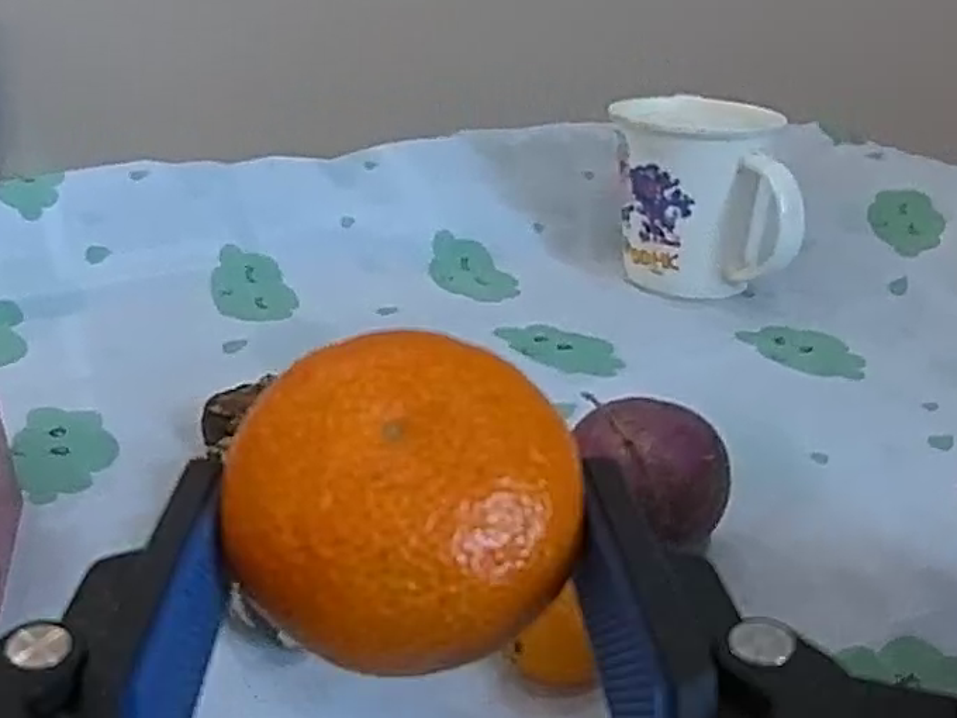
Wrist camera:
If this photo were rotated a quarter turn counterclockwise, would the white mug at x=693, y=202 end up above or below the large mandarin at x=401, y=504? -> above
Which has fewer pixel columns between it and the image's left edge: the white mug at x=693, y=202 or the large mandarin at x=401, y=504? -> the large mandarin
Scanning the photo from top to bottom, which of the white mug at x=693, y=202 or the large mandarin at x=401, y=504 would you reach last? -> the large mandarin
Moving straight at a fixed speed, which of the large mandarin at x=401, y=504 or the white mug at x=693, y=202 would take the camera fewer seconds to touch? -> the large mandarin
